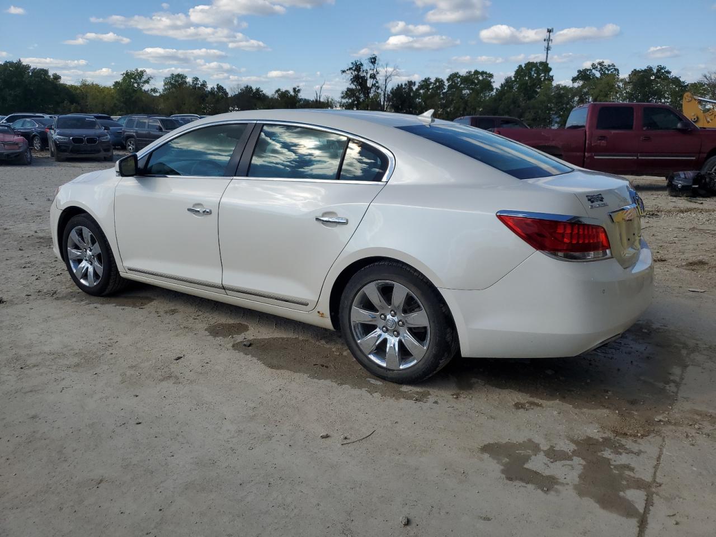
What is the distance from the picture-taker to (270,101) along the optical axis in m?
46.8

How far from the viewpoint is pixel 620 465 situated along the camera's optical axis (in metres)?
2.99

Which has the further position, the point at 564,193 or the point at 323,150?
the point at 323,150

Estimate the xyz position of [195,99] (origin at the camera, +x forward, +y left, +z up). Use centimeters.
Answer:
(6300, 1596, 1662)

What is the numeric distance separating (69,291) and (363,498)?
414 cm

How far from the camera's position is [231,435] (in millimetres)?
3277

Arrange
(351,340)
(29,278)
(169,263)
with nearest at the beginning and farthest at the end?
(351,340) < (169,263) < (29,278)

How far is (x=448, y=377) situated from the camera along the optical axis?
13.1 ft

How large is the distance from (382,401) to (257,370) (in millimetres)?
905

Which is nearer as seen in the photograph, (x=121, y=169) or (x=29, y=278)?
(x=121, y=169)

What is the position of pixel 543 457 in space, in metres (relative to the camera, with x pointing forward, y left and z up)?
(3.06, -0.89, -0.90)

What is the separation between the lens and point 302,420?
3.45m

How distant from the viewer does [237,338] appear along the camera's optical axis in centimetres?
467

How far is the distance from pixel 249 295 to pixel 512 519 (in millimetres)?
2440

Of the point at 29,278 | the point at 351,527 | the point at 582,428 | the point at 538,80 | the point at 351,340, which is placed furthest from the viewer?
the point at 538,80

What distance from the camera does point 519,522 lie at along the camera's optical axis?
257cm

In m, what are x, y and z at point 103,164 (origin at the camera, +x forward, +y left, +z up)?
(22.83, 9.05, 3.71)

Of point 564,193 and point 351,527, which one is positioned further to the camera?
point 564,193

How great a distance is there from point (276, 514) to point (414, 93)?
4688 cm

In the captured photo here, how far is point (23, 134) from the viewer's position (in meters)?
27.5

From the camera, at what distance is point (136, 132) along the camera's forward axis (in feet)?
88.7

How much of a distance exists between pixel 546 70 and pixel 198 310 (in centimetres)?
7242

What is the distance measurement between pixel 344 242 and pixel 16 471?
206cm
